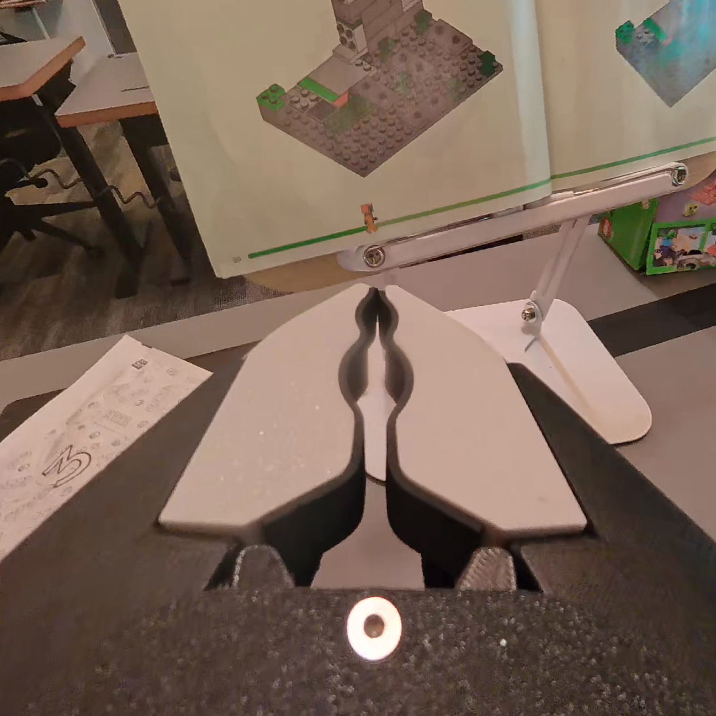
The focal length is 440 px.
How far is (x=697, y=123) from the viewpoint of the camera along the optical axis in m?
0.244

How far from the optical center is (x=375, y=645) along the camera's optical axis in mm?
56

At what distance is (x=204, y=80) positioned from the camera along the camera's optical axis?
0.607ft

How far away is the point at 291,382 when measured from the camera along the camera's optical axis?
0.296 ft

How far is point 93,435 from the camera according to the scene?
1.145 feet

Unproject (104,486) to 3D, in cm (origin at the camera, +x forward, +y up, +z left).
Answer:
(7.2, -1.9, 3.8)

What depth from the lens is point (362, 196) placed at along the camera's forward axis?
8.19 inches

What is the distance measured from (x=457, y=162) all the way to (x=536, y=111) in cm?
5.1

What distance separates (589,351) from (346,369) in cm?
35.0

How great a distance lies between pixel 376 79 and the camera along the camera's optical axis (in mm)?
190

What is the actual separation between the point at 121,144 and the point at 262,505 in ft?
11.832

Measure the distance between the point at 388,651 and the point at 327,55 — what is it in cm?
21.3

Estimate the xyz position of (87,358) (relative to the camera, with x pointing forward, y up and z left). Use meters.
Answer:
(0.451, 0.003, 0.261)

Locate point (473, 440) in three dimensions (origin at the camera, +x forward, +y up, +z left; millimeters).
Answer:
(78, -14, -21)

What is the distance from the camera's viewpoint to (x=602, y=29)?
21.2cm

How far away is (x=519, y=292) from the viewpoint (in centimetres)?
44.7
